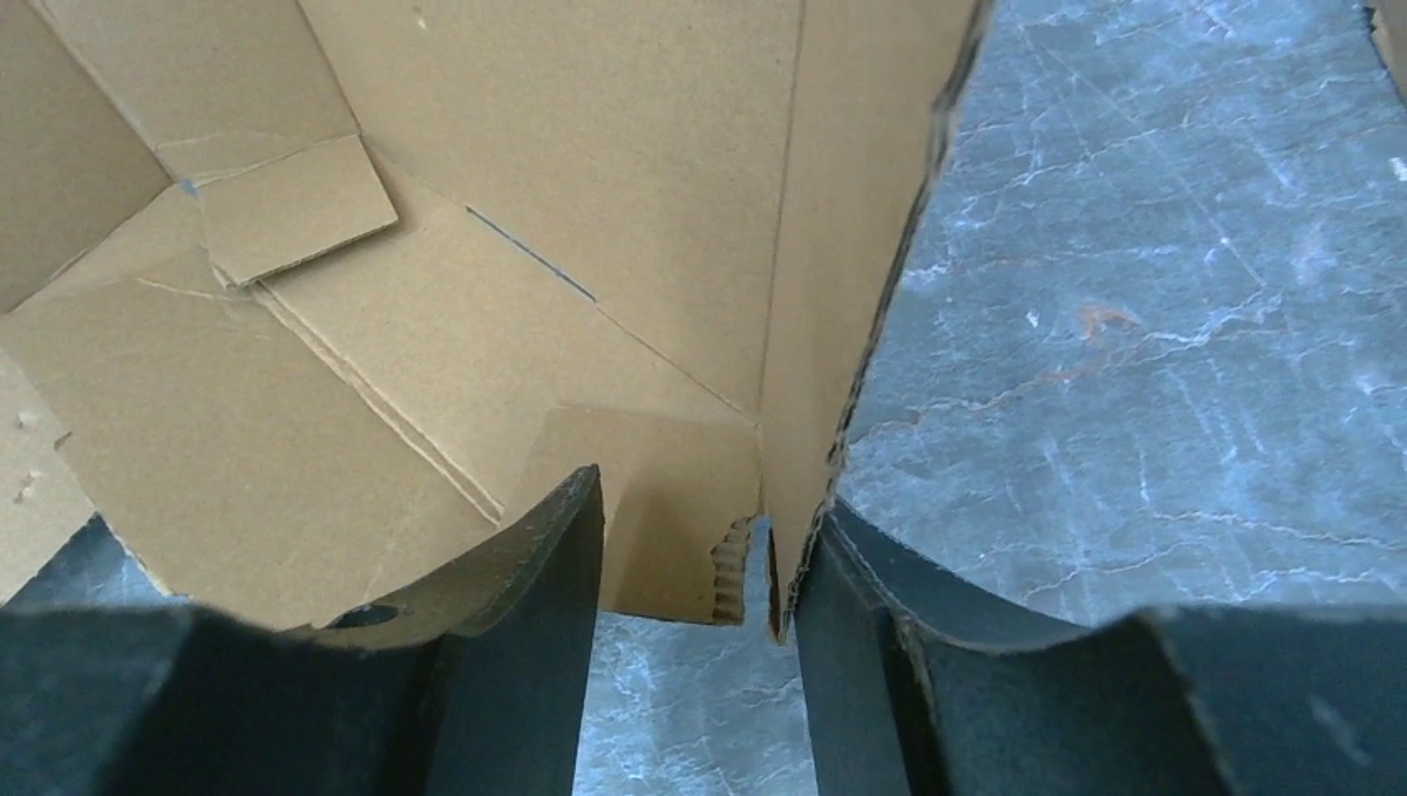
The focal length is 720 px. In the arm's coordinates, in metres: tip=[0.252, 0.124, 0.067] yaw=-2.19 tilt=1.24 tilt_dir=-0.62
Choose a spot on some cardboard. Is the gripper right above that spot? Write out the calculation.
Cardboard: pixel (329, 373)
Where the gripper would land: (696, 509)
Gap right in the picture ~ -0.102 m
Gap up in the picture ~ 0.040 m
Picture right, in the arm's axes = (cos(yaw), sin(yaw)) = (cos(-2.19), sin(-2.19)) = (-0.580, -0.814)
Picture up, in the arm's axes = (-sin(yaw), cos(yaw)) = (0.814, -0.580)
Move = gap right * picture right + gap up * picture up = -0.102 * (-0.580, -0.814) + 0.040 * (0.814, -0.580) = (0.092, 0.060) m
New position = tip + move = (0.252, 0.124) + (0.092, 0.060) = (0.344, 0.184) m
Distance to move = sqrt(0.092**2 + 0.060**2) = 0.110 m
Lined up (within 0.02 m)? 0.110 >= 0.02, so no
